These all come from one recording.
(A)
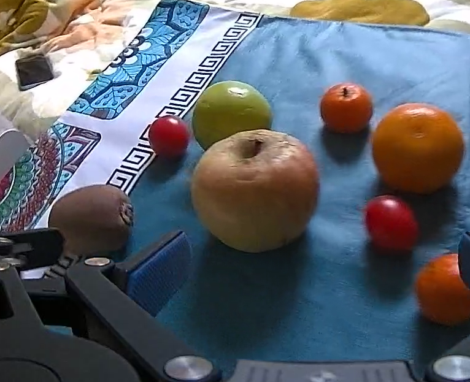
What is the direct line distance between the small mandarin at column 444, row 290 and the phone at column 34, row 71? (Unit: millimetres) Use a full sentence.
Going straight from the small mandarin at column 444, row 290 to the phone at column 34, row 71 covers 916 millimeters.
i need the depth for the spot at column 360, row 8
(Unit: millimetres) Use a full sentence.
In camera coordinates, the spot at column 360, row 8 has a depth of 750 millimeters.
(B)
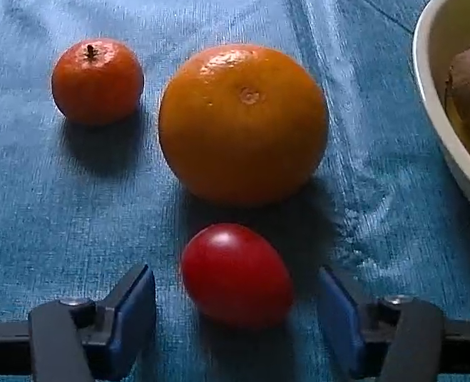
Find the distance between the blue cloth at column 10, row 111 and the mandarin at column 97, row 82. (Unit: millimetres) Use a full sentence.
Between the blue cloth at column 10, row 111 and the mandarin at column 97, row 82, the distance is 53 millimeters.
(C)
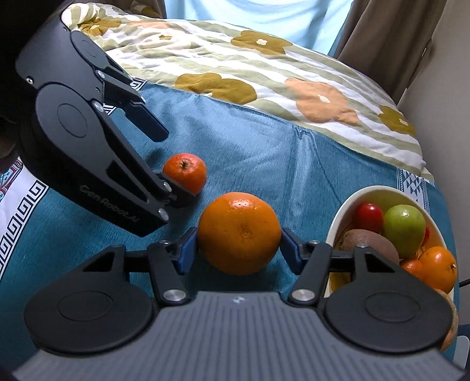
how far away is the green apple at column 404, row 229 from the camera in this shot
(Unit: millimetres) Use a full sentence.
The picture puts the green apple at column 404, row 229 at a depth of 152 millimeters.
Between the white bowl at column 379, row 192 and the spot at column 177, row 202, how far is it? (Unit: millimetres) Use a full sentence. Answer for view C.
Taking depth into account, the spot at column 177, row 202 and the white bowl at column 379, row 192 are 194 millimeters apart.
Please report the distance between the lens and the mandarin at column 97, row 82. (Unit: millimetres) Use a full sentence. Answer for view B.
Measured from the camera, the mandarin at column 97, row 82 is 199 millimeters away.
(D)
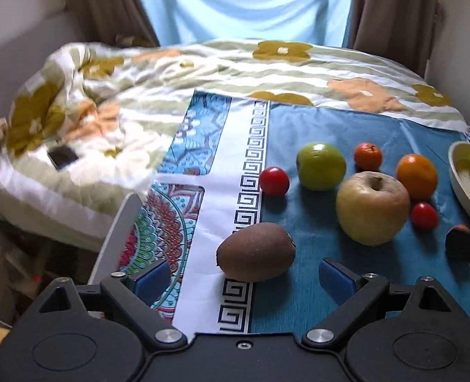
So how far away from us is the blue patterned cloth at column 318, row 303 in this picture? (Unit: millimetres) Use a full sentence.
The camera's distance to the blue patterned cloth at column 318, row 303 comes out to 196 millimeters.
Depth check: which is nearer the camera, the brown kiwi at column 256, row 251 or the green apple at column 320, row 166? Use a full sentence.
Measured from the camera, the closer of the brown kiwi at column 256, row 251 and the green apple at column 320, row 166 is the brown kiwi.
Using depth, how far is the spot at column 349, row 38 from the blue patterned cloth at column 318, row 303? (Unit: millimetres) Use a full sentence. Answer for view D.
The blue patterned cloth at column 318, row 303 lies at a distance from the spot at column 349, row 38 of about 1587 millimeters.
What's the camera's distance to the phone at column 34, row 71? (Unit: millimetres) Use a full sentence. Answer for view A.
The phone at column 34, row 71 is at a depth of 888 millimeters.
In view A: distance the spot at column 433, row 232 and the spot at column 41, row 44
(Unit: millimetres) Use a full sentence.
The spot at column 41, row 44 lies at a distance from the spot at column 433, row 232 of about 978 millimeters.
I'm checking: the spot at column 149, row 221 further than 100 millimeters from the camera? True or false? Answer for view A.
true
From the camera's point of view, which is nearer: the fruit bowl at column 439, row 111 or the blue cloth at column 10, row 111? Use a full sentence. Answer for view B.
In the depth comparison of the fruit bowl at column 439, row 111 and the blue cloth at column 10, row 111, the closer one is the fruit bowl.
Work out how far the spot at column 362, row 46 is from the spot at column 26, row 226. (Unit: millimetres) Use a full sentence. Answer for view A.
Taking depth into account, the spot at column 362, row 46 and the spot at column 26, row 226 are 325 millimeters apart.
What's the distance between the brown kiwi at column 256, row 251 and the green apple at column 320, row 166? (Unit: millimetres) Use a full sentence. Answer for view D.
Going straight from the brown kiwi at column 256, row 251 to the green apple at column 320, row 166 covers 114 millimeters.
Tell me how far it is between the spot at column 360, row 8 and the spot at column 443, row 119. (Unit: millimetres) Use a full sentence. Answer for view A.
The spot at column 360, row 8 and the spot at column 443, row 119 sit about 581 millimeters from each other.
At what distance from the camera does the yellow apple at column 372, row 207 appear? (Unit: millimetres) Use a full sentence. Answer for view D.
The distance from the camera to the yellow apple at column 372, row 207 is 196 millimeters.
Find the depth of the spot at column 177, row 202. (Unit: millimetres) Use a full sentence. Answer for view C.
From where the picture was taken, the spot at column 177, row 202 is about 169 millimeters away.
